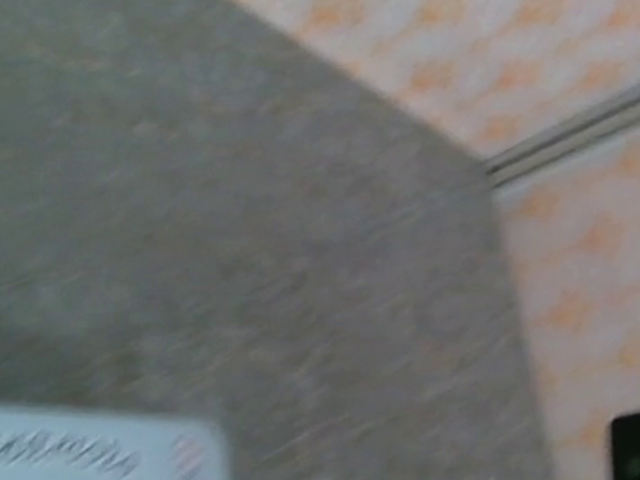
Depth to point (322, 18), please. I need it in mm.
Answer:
It's roughly 627 mm from the lens.
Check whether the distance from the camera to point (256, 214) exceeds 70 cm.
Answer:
No.
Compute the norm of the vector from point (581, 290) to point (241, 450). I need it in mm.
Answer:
Roughly 509 mm in a straight line.
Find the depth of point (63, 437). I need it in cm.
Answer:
Estimated at 25.7 cm.
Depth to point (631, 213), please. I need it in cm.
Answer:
About 75.9 cm from the camera.
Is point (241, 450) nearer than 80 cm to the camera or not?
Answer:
Yes.
